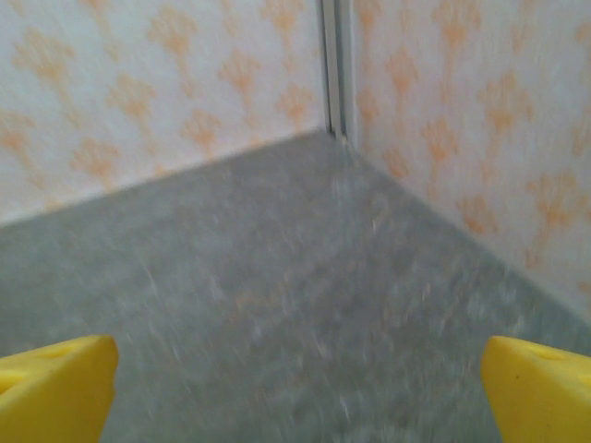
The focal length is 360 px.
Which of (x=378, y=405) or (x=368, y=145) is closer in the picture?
(x=378, y=405)

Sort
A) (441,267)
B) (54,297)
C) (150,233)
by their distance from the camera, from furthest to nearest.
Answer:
(150,233), (54,297), (441,267)

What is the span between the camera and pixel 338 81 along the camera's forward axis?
521 millimetres

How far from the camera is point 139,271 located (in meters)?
0.337

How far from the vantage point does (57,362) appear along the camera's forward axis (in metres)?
0.075

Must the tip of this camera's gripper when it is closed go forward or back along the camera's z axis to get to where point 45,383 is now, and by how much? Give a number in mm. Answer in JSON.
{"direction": "back", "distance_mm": 25}

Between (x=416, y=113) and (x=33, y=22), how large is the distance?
426 mm

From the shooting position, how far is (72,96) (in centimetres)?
42.2

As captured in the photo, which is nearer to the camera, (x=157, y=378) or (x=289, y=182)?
(x=157, y=378)

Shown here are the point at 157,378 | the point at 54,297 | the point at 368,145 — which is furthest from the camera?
the point at 368,145

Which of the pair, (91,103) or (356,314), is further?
(91,103)

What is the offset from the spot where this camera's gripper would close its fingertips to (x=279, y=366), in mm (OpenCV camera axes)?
(-14, 66, 151)

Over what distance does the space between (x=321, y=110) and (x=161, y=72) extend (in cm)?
23.9

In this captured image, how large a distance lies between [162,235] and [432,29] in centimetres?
34.1

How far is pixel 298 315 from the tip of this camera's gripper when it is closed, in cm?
18.8

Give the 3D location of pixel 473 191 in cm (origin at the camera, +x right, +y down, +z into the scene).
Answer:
(18.1, -2.8, 37.3)

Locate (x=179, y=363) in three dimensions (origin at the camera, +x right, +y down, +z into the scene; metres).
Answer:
(-0.085, 0.103, 0.255)

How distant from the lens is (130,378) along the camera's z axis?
0.249 m

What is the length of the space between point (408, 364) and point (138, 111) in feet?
1.396

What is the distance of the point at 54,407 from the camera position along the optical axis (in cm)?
7.1

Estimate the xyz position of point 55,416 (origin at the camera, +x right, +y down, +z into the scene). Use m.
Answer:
(-0.049, 0.040, 0.072)

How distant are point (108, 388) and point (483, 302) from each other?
0.256 meters

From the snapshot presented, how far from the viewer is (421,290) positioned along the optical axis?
282 millimetres

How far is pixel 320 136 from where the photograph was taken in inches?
20.64

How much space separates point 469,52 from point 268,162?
0.855 ft

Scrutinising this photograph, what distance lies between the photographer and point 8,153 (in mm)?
423

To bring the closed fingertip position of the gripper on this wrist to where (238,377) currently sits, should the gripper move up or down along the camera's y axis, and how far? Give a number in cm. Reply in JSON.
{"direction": "down", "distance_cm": 7.2}
